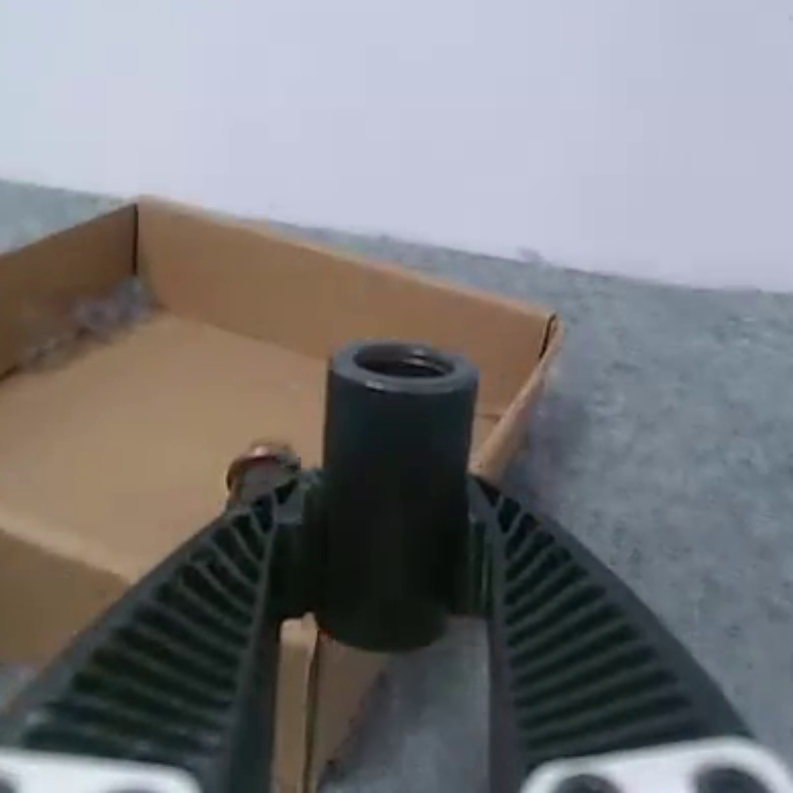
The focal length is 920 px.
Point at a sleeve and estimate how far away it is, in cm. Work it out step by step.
Position in the image: (397, 478)
Endpoints: (381, 650), (404, 342)
Apparent size = √((404 - 381)² + (650 - 342)²) = 309 px
Physical size ≈ 4.0 cm
Depth = focal length × physical size / apparent size = 920 × 4.0 / 309 = 11.9 cm
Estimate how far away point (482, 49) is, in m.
0.428
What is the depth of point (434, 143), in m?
0.455
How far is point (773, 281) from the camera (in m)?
0.459
